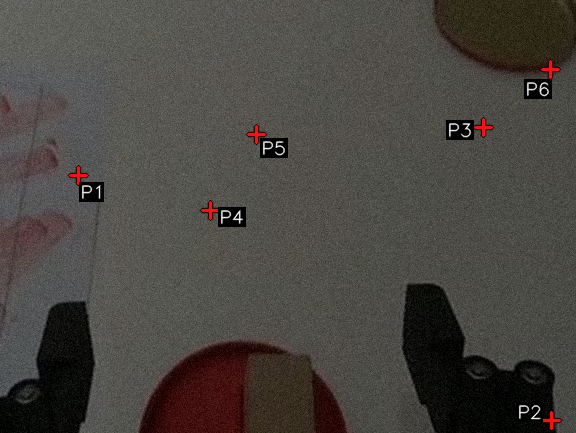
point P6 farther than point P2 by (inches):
7
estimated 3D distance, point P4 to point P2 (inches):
6
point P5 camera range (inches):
12
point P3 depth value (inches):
12
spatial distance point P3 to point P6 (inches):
2
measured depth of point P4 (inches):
11
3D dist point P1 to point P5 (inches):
3
